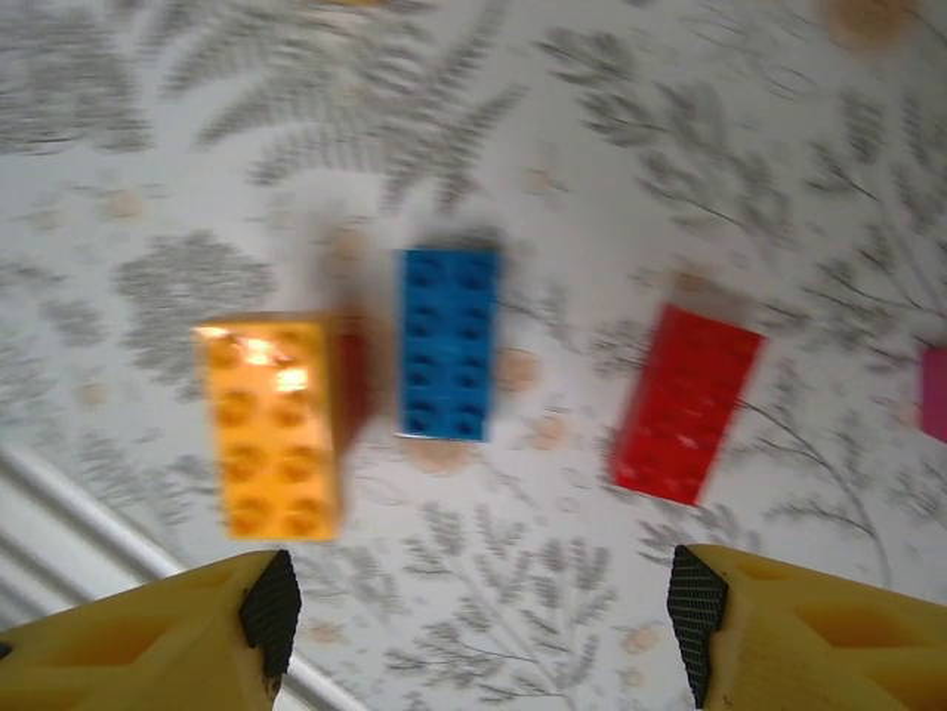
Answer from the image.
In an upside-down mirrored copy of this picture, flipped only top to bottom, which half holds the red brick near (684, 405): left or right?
right
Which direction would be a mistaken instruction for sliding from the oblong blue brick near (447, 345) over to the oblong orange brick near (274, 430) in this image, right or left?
right
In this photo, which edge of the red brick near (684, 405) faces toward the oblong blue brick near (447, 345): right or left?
left
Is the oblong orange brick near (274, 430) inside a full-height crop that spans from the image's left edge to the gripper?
yes
